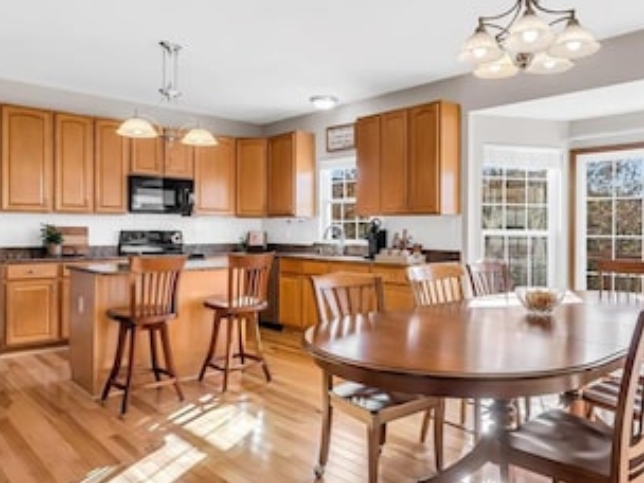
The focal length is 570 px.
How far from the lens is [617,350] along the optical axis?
191 centimetres

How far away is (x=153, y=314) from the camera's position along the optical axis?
3884 mm

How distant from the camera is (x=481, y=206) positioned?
496 cm

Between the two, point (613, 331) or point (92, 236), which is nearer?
point (613, 331)

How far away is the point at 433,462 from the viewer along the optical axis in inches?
110

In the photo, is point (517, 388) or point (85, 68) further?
point (85, 68)

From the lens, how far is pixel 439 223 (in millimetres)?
5161

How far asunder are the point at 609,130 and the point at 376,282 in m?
3.30

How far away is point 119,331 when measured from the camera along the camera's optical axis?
13.1 feet

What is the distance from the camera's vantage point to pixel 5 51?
4.59 meters

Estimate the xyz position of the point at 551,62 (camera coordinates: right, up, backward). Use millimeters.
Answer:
(976, 755, -2323)

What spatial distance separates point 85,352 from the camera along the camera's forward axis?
4.16 m

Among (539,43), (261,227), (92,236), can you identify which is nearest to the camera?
(539,43)

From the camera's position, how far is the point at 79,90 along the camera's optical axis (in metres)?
5.75

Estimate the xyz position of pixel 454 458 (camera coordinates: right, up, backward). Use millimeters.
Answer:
(676, -1090, -2836)

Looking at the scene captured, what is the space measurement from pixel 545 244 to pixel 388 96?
208 cm

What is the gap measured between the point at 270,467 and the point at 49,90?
449 cm

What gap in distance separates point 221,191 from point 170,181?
614 mm

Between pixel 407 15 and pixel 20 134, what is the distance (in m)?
3.76

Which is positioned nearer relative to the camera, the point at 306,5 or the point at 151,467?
the point at 151,467

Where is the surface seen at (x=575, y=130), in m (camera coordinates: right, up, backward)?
(2.39, 1.04, -5.15)

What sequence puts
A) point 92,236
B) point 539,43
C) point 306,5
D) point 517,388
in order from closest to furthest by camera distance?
1. point 517,388
2. point 539,43
3. point 306,5
4. point 92,236

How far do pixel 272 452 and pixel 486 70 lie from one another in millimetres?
2155
